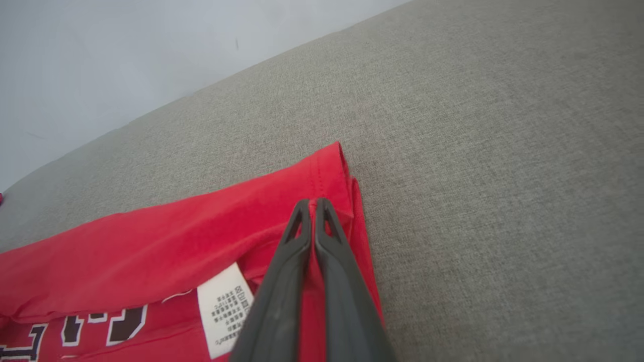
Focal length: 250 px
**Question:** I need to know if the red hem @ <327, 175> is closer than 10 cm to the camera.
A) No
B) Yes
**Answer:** A

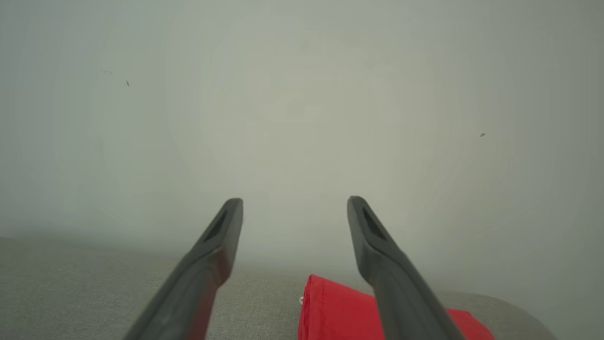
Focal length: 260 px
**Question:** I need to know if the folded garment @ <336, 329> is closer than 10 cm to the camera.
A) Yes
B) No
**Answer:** B

